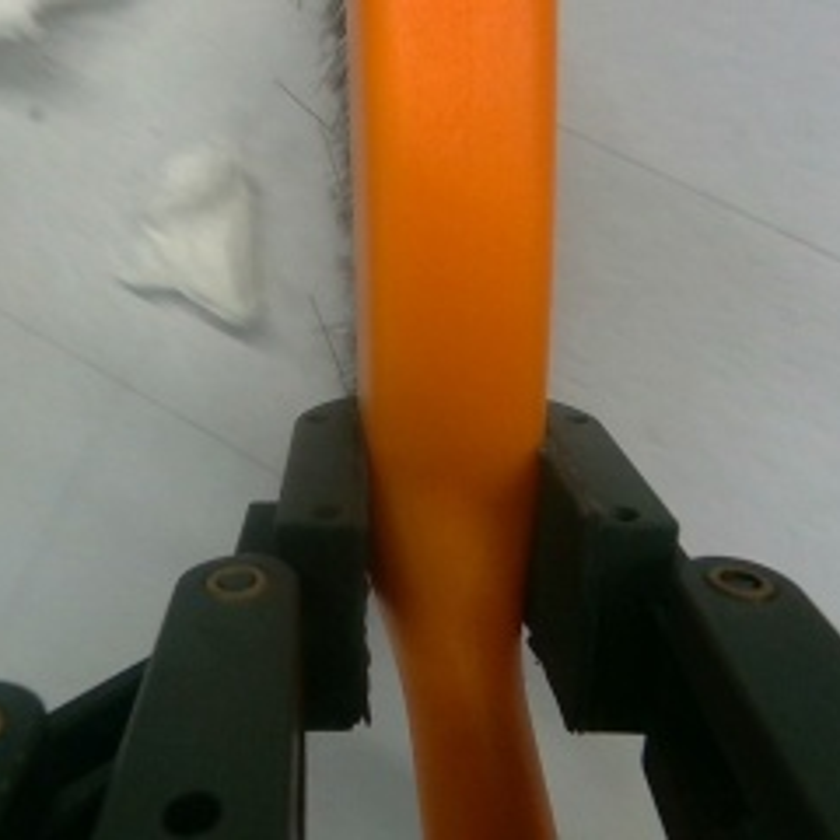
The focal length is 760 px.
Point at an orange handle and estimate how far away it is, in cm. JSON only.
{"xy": [449, 57], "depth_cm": 8.3}
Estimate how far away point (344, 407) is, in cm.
11.9
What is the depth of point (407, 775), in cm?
16.3
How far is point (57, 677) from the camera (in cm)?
17.6
